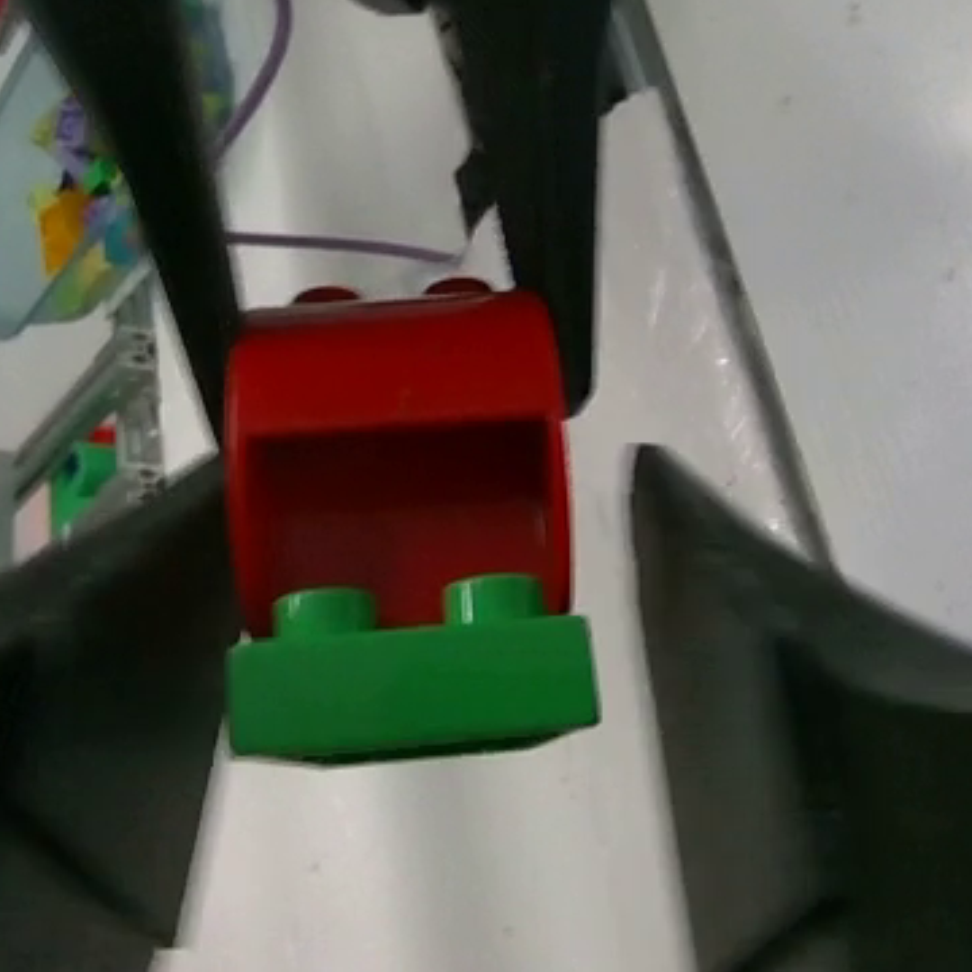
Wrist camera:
jaw tip to the green lego at (338, 687) distance (inches) = 2.5
